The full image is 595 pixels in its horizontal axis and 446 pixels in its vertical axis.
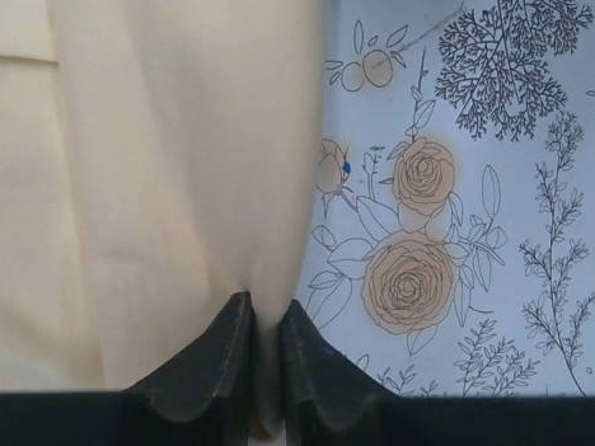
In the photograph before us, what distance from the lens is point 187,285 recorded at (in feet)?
0.49

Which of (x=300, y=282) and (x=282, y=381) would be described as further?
(x=300, y=282)

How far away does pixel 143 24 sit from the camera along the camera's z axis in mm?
138

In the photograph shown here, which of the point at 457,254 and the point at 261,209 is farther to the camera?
the point at 457,254

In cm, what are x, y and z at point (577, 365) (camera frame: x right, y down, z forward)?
(12.5, 6.3, 22.4)

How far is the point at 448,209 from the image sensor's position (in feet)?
0.64

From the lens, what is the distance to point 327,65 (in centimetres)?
17.4

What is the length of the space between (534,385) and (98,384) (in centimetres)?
17.9

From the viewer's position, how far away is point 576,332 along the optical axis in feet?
0.73

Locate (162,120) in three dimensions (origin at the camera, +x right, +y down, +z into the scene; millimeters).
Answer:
(-39, -29, 142)

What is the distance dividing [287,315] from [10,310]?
85mm

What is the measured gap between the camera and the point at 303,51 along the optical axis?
0.477 feet

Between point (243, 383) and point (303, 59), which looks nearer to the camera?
point (243, 383)

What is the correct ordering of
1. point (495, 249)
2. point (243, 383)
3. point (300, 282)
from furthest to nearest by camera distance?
1. point (495, 249)
2. point (300, 282)
3. point (243, 383)

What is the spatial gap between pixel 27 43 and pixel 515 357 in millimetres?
213

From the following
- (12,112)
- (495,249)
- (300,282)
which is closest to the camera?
(12,112)

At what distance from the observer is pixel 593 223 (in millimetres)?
217

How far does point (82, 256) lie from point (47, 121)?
4.0 centimetres

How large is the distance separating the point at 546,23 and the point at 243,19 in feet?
0.41

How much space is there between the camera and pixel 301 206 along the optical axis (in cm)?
14.7

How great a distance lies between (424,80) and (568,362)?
14.0cm

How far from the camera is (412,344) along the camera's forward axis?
19.6 centimetres

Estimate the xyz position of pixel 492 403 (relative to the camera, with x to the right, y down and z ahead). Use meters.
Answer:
(0.013, 0.012, 0.034)
